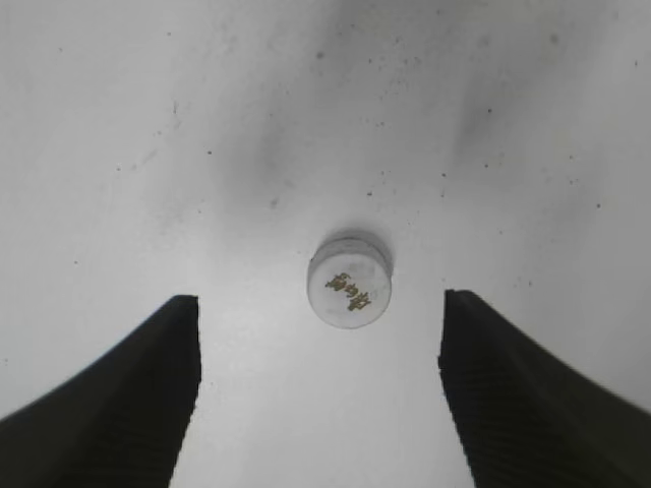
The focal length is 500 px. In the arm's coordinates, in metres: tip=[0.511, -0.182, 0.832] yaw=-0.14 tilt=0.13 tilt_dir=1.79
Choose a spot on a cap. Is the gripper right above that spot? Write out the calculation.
Cap: at (349, 283)
Where the gripper would land: (326, 266)
Error right in the image ≈ 0.008 m
Error up in the image ≈ -0.005 m
Image right, in the arm's axes = (cos(yaw), sin(yaw)) = (cos(-0.14), sin(-0.14)) = (0.990, -0.140)
Image up, in the arm's axes = (-sin(yaw), cos(yaw)) = (0.140, 0.990)
Move = error right × image right + error up × image up = 0.008 × (0.990, -0.140) + (-0.005) × (0.140, 0.990) = (0.007, -0.006) m
New position = tip + move = (0.511, -0.182) + (0.007, -0.006) = (0.518, -0.188) m
Distance to move = √(0.007² + (-0.006)²) = 0.009 m
Lined up (within 0.02 m)? 0.009 < 0.02, so yes
